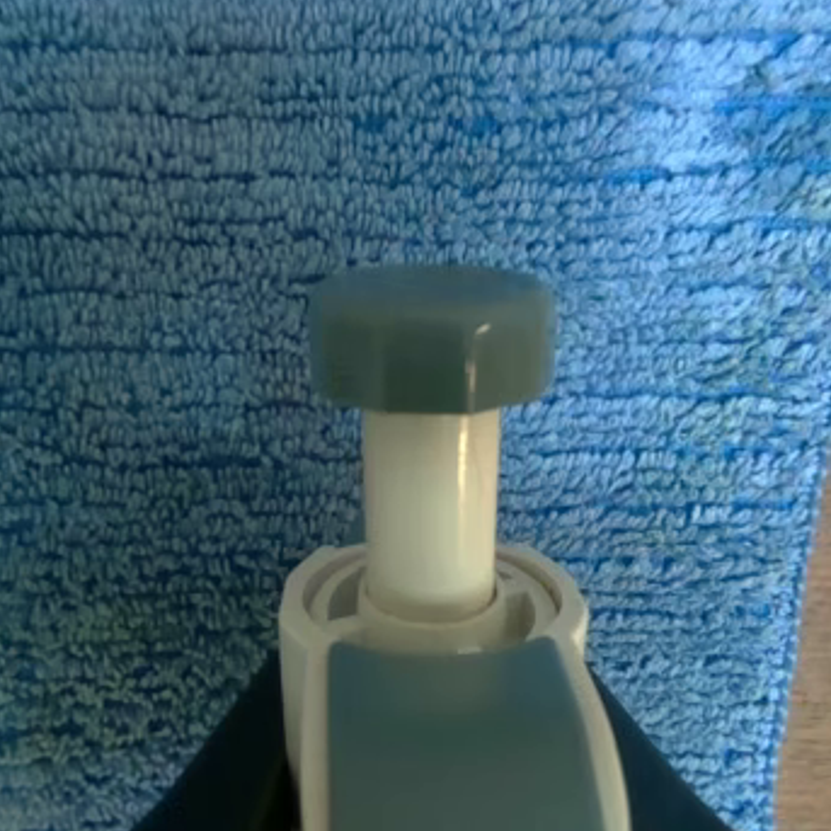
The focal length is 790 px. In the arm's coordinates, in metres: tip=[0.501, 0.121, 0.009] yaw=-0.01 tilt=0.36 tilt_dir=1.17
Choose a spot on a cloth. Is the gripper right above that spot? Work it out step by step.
Cloth: at (18, 180)
Spot straight below the gripper: (395, 644)
Gap right in the picture: about -0.048 m
Gap up in the picture: about 0.063 m
Picture right, in the arm's axes = (cos(yaw), sin(yaw)) = (cos(-0.01), sin(-0.01)) = (1.000, -0.010)
Picture up, in the arm's axes = (-sin(yaw), cos(yaw)) = (0.010, 1.000)
Move = gap right * picture right + gap up * picture up = -0.048 * (1.000, -0.010) + 0.063 * (0.010, 1.000) = (-0.047, 0.063) m
Target = tip + move = (0.501, 0.121) + (-0.047, 0.063) = (0.454, 0.184) m
Distance to move = sqrt((-0.047)^2 + 0.063^2) = 0.079 m
Lined up (within 0.02 m)? 0.079 >= 0.02, so no
